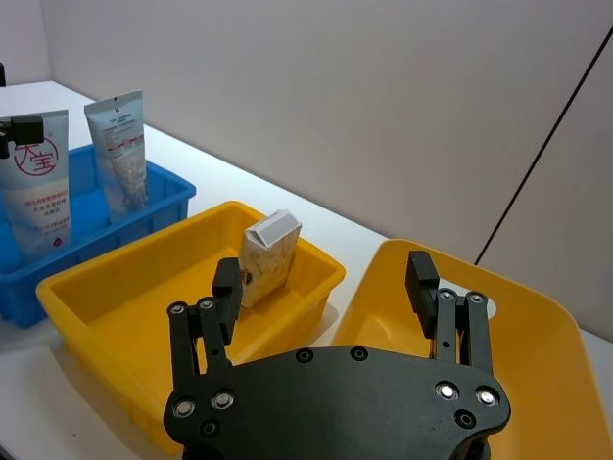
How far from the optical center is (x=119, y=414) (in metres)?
0.326

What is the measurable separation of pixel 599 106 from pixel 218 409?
1.635 feet

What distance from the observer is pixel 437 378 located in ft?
0.361

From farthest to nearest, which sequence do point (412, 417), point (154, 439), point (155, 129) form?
1. point (155, 129)
2. point (154, 439)
3. point (412, 417)

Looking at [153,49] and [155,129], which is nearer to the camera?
[153,49]

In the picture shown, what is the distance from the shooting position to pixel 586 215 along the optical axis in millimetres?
469

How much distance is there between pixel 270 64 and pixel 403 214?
12.23 inches

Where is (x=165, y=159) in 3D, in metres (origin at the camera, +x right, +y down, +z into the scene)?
(-0.253, -0.127, 0.687)

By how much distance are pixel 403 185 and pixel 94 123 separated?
0.406 metres

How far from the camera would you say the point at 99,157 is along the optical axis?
426mm

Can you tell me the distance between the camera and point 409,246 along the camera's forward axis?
0.412 meters

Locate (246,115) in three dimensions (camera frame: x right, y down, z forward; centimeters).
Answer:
(-10.3, -19.7, 65.8)

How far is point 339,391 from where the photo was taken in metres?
0.106

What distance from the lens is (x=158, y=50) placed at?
0.687m

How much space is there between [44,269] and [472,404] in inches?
14.83

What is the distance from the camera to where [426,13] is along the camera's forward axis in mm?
457

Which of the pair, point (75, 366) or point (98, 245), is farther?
point (98, 245)

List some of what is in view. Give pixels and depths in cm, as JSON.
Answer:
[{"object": "red round logo", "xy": [36, 158], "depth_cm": 35.3}]
